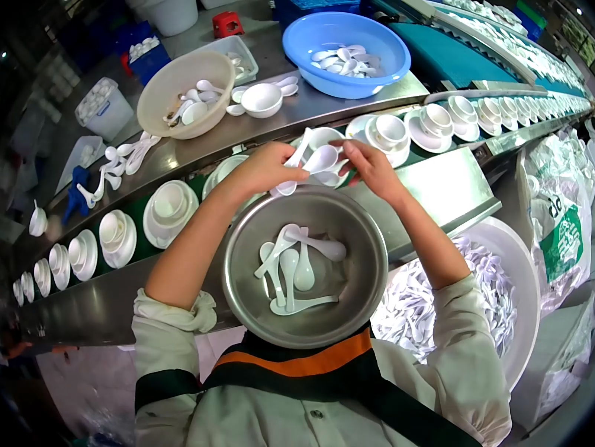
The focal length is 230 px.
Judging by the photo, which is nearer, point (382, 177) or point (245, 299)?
point (382, 177)

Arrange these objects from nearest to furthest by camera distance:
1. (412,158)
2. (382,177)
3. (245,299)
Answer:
1. (382,177)
2. (245,299)
3. (412,158)

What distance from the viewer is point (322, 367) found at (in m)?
0.24

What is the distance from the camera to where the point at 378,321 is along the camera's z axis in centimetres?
75.4

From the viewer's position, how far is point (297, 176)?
0.32 meters

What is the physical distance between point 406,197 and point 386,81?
1.038 ft

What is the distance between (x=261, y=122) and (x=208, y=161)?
0.17m

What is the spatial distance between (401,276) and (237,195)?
0.68 m

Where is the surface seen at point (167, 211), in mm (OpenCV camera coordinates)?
(-305, -24, 476)

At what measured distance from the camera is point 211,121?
1.523 feet

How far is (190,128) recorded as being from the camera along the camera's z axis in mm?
445

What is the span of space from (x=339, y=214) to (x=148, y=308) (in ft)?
1.16

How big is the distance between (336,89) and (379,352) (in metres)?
0.57

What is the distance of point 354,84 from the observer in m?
0.44

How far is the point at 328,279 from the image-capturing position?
0.40 meters

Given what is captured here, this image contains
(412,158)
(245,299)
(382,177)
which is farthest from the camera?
(412,158)

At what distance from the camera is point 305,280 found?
405 millimetres

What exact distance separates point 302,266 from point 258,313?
119 mm

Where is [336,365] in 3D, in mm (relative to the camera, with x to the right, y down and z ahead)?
(45, 170, 233)

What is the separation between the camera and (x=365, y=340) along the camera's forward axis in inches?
10.00

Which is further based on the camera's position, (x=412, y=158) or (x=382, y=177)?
(x=412, y=158)

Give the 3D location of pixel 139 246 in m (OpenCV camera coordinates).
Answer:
(-0.476, 0.075, 0.568)
